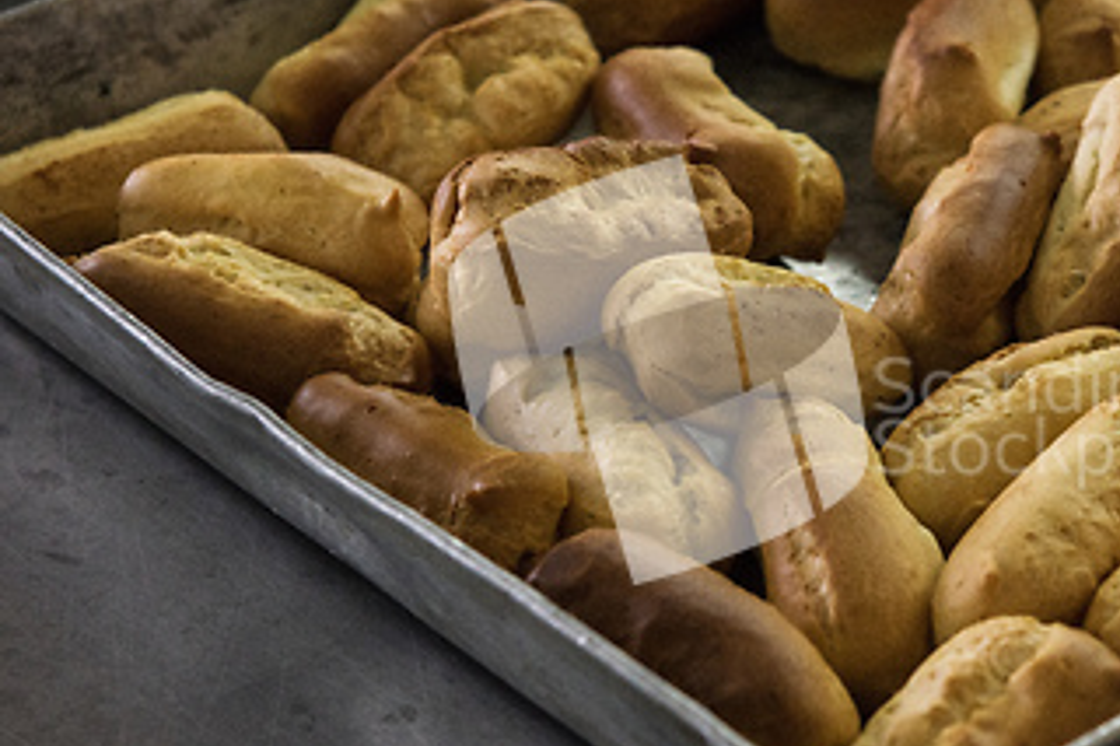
Operator: how far is it the surface at (848, 225) to the golden brown bread roll at (253, 313)
In cm, please. Answer in JSON.
Robot: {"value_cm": 19.4}
Operator: Roughly how far is the surface at (547, 190) from the surface at (106, 527) in the actual scene (cm)? Answer in JSON.
Robot: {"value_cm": 14.0}
Operator: What's the z-distance of the surface at (848, 225) from the camera (cm)? Answer in JSON.
Robot: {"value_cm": 81.6}
Operator: Tell me how far into the scene the surface at (547, 190) sits, measured from the camera. In cm, please. Answer in JSON.
Robot: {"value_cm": 70.0}
